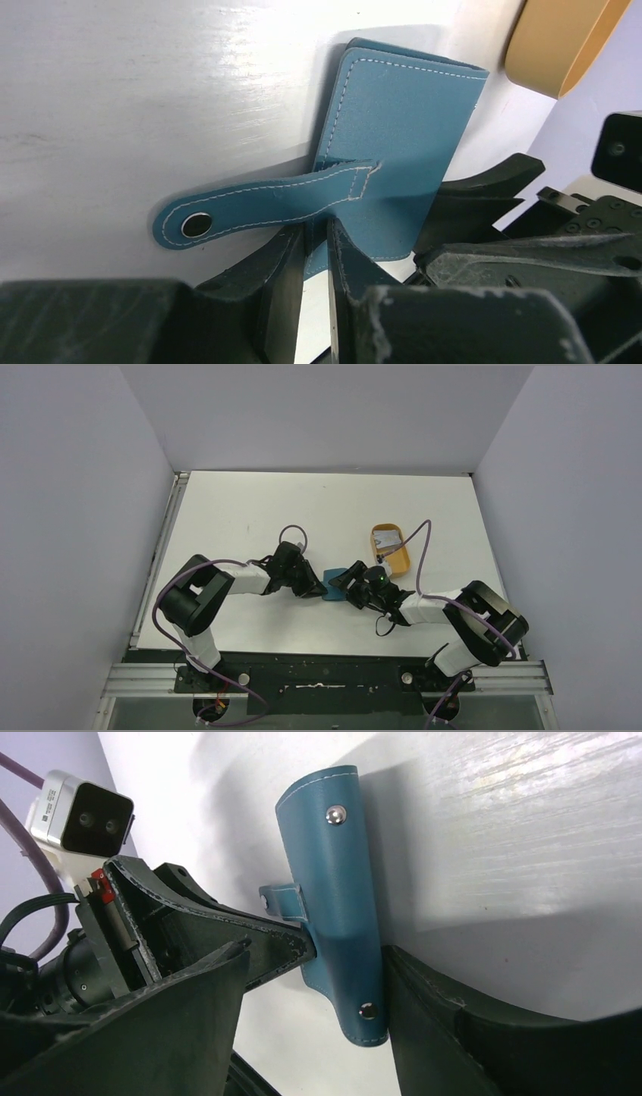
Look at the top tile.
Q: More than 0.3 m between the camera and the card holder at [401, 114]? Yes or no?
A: No
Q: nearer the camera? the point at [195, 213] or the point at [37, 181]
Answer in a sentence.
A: The point at [37, 181] is closer to the camera.
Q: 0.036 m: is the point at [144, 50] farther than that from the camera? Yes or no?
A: Yes
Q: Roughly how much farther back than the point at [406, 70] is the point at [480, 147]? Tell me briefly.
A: Estimated 0.187 m.
